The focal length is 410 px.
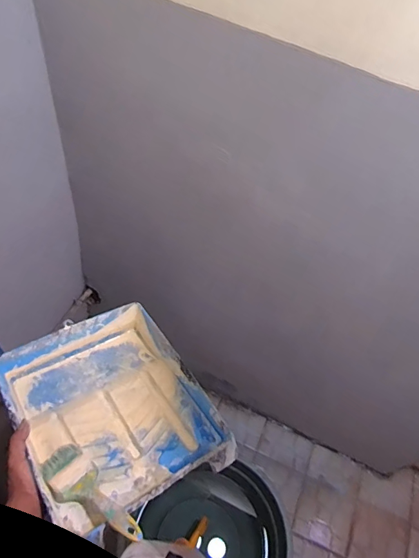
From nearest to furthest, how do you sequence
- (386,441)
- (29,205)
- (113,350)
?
(113,350), (29,205), (386,441)

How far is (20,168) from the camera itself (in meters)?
0.969

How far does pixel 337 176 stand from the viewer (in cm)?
120.8

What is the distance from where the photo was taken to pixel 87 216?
1278 mm

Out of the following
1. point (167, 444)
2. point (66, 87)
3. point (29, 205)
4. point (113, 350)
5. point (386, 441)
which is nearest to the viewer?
point (167, 444)

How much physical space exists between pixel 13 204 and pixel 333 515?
1520 millimetres

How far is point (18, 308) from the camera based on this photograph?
1.215m

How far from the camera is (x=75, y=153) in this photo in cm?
110.8

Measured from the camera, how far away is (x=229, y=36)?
1022 millimetres

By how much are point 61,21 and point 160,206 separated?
0.548 m

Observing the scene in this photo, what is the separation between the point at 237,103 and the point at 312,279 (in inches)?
23.40

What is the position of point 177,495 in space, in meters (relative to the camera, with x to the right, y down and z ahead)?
(-0.121, 0.820, 1.545)

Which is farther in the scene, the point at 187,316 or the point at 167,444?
the point at 187,316

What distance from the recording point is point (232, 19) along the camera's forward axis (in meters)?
0.664

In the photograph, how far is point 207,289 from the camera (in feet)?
4.616

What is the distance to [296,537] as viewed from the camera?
1.516 meters

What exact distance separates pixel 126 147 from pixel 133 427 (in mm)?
766

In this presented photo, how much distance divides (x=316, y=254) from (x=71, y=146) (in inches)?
31.26

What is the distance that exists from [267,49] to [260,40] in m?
0.029

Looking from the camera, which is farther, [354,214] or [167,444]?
[354,214]

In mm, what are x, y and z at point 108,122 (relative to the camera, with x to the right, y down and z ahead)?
(-265, -412, 1070)

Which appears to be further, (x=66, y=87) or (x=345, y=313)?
(x=345, y=313)

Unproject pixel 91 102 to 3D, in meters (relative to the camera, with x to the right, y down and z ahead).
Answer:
(-0.293, -0.436, 1.008)
